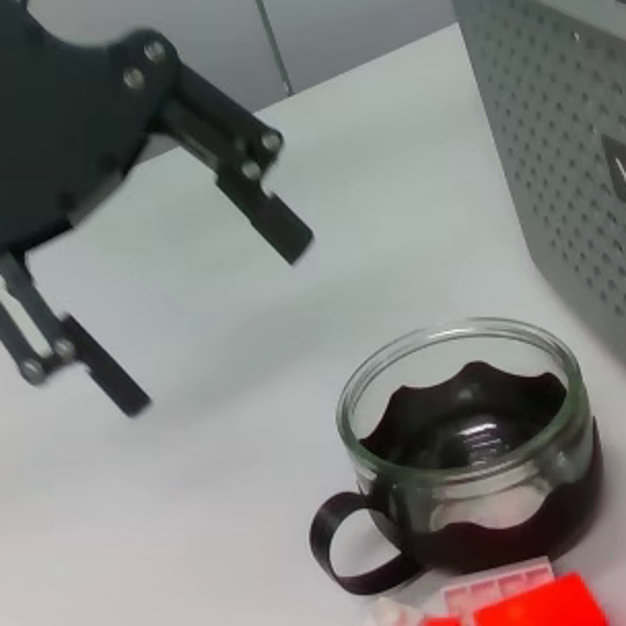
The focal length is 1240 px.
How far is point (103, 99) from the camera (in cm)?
37.8
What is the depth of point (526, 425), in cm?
40.1
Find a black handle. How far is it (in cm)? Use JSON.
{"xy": [346, 503], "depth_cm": 37.0}
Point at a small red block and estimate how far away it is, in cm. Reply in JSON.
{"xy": [559, 612], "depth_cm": 34.2}
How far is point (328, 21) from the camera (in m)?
0.825
